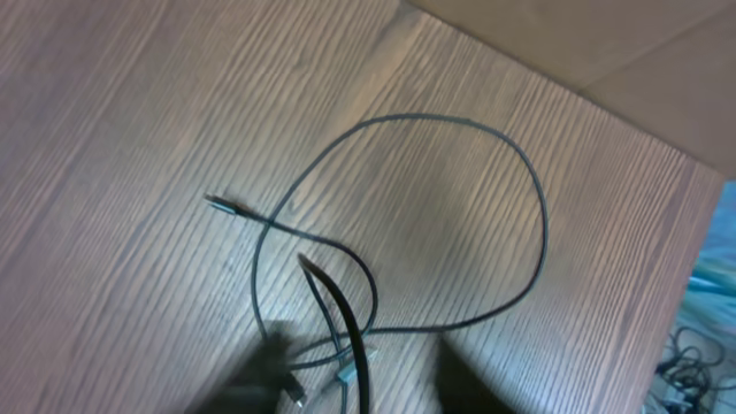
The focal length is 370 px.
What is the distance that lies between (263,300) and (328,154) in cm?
15.9

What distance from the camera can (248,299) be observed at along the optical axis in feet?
1.195

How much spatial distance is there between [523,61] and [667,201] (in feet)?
0.753

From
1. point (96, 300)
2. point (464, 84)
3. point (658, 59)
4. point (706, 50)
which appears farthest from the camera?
point (464, 84)

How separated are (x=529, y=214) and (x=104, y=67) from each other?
1.527 ft

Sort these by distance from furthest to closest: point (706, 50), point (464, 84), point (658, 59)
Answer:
1. point (464, 84)
2. point (658, 59)
3. point (706, 50)

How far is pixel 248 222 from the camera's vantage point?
371mm

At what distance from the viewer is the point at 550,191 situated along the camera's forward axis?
407 millimetres

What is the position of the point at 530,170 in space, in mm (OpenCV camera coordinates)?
(182, -38, 407)

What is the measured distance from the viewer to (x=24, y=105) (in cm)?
36.0

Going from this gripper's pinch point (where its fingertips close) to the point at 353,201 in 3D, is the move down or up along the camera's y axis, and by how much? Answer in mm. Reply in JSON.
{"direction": "up", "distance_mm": 39}

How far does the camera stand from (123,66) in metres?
0.373

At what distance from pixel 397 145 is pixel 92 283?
326mm

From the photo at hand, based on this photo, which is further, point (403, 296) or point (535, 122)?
point (535, 122)

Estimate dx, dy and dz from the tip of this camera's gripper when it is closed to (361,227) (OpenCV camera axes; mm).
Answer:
(-3, -13, 287)

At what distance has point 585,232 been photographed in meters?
0.407

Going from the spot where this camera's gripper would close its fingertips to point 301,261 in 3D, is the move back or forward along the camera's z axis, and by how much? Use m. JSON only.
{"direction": "forward", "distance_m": 0.278}

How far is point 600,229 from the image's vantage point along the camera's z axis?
40.9 centimetres

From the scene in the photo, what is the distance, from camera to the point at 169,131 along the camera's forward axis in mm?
372

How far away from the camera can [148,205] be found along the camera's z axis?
0.363 metres

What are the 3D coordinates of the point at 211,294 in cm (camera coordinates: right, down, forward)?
(-14.9, 8.7, 36.1)

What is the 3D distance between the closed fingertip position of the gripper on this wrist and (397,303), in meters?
0.293

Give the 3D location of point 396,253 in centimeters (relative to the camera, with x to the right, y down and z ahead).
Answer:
(3.2, 4.9, 38.3)

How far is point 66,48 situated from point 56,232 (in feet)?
0.602

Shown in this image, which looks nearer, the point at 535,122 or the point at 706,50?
the point at 706,50

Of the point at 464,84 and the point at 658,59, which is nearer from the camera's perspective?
the point at 658,59

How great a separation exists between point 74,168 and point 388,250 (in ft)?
1.044
